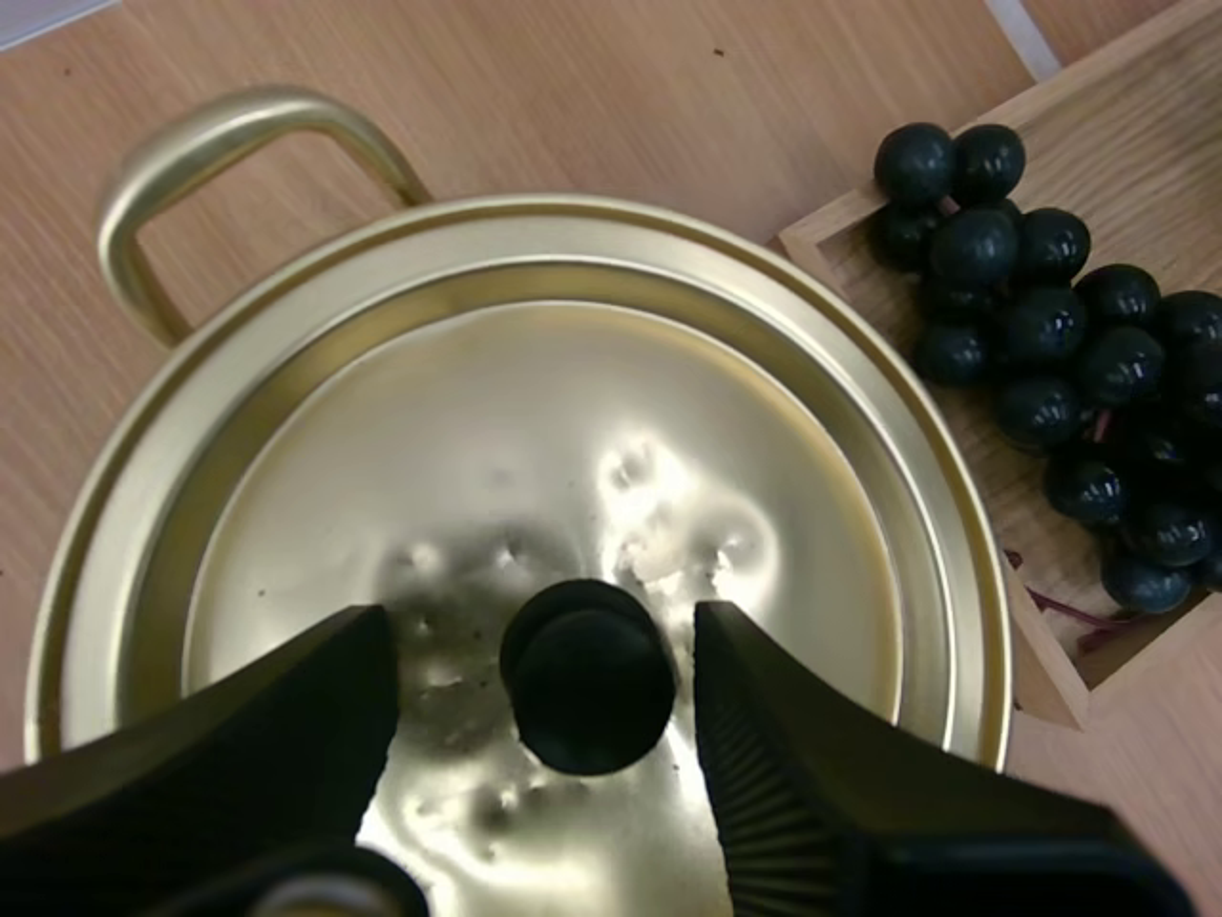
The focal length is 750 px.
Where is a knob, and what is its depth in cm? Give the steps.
Location: (587, 677)
Edge pixels: (511, 700), (670, 653)
Span in pixels = sqrt((670 - 511)^2 + (700 - 653)^2) = 166 px
True span ≈ 2.4 cm
Distance = focal length * true span / span in pixels = 750 * 2.4 / 166 = 10.8 cm
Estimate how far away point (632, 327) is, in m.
0.14
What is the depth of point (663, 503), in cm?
13.8
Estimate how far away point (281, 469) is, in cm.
13.1
